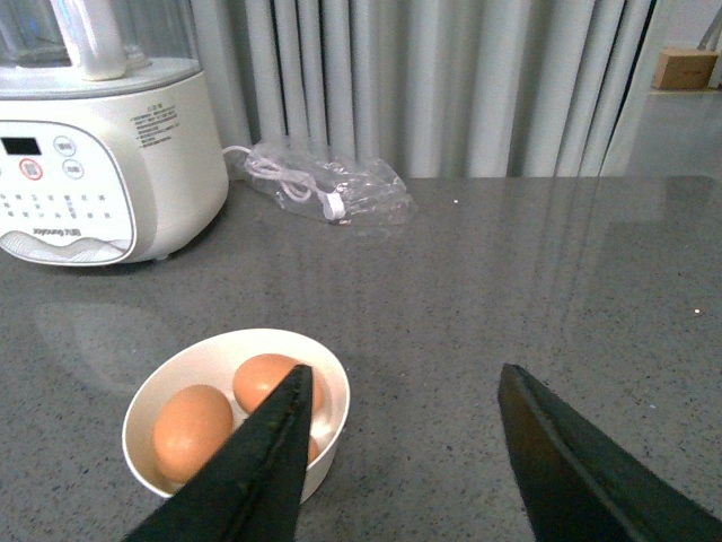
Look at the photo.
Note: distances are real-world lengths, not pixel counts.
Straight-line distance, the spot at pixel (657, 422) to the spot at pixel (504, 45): 0.463 m.
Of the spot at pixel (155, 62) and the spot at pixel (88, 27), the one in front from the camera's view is the spot at pixel (88, 27).
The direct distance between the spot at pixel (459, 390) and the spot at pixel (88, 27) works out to 0.393 m.
